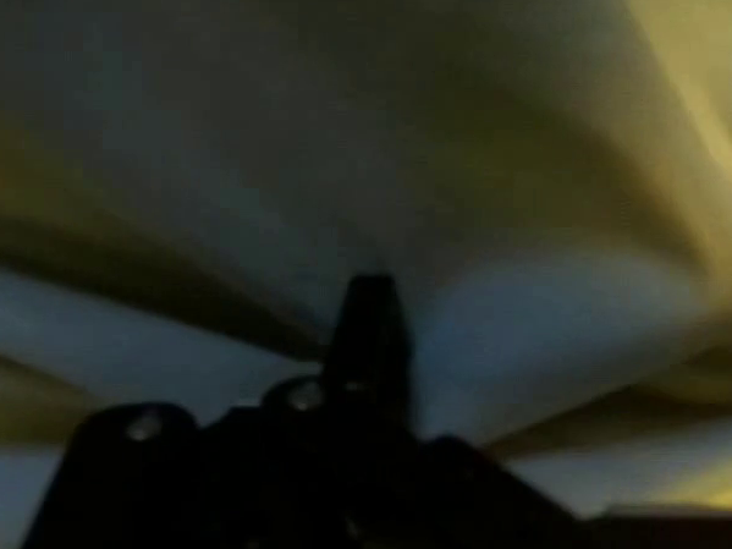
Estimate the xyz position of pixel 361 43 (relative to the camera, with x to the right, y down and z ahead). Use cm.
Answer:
(-0.1, -3.2, 12.4)

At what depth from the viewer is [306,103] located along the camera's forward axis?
0.427 feet

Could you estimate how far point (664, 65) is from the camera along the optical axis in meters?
0.120

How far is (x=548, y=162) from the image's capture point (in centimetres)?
13.0

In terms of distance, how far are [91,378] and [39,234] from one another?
0.079ft

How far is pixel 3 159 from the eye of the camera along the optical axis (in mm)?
138

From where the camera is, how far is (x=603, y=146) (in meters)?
0.125

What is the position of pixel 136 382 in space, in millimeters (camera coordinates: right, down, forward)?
(-37, 17, 151)

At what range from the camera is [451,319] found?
0.480 ft

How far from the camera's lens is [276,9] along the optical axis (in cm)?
12.2

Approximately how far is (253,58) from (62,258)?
48 mm

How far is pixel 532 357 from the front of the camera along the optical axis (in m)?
0.142

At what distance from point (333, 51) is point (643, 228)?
53 millimetres

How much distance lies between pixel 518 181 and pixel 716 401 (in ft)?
0.187

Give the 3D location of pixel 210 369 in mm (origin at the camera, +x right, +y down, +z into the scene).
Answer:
(-25, 16, 153)

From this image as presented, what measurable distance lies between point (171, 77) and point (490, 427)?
0.243ft

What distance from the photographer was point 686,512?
0.315ft
